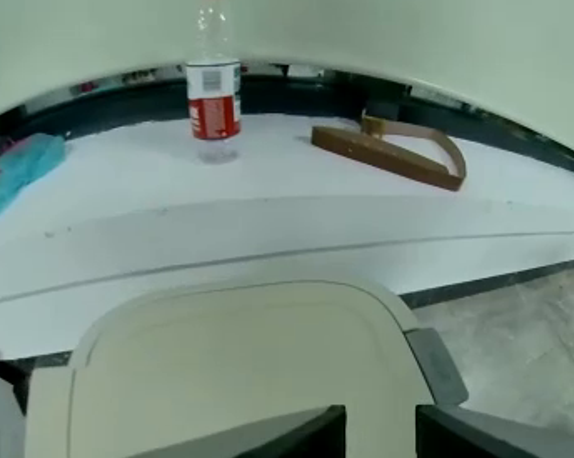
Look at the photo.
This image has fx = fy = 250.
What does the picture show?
A wide-angle wrist-camera view of a white surface with a clear bottle, a brown strap-like loop and something blue at the left edge.
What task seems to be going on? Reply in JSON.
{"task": "unclear, possibly picking up or moving items on a white surface", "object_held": null}
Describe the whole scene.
A white surface with a dark edge holds an upright clear plastic bottle with a red and white label, a brown looped strip and a crumpled blue item at the far left. A large pale cream object with rounded corners fills the lower middle, and dark gripper tips show at the bottom. A grey floor is visible at the lower right.
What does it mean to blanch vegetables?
Boil briefly, then chill in ice water
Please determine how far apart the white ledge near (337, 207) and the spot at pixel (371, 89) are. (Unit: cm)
28.0 cm
